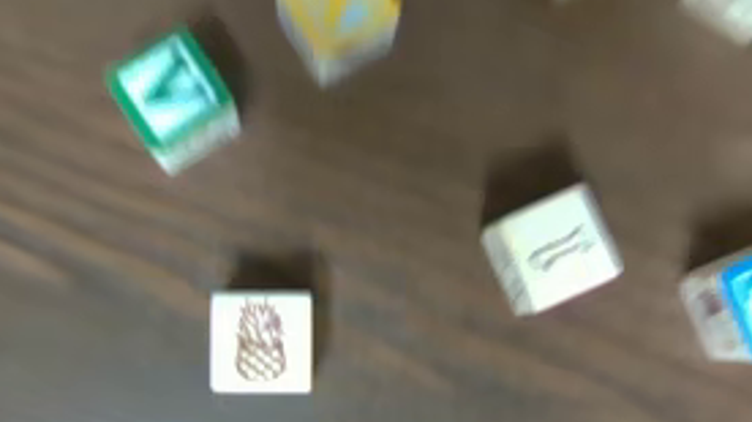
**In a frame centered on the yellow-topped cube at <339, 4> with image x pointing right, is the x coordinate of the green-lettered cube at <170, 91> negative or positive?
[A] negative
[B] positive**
A

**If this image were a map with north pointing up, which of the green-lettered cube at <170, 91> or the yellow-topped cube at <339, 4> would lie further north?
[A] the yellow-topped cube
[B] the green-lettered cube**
A

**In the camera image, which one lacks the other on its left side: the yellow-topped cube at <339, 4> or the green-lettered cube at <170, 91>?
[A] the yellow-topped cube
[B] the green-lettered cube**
B

